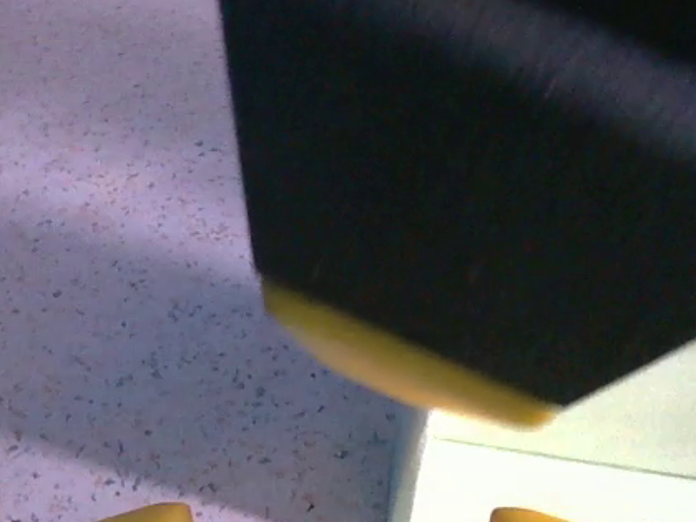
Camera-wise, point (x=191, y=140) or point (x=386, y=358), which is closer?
point (x=386, y=358)
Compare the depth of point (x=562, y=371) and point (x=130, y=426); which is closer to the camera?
point (x=562, y=371)
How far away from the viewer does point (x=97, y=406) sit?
~20.4cm
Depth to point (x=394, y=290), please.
~6.4cm
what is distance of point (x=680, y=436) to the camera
~18.2cm
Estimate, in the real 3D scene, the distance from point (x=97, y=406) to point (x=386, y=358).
~16.3cm
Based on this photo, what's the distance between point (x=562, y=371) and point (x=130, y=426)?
~16.8cm
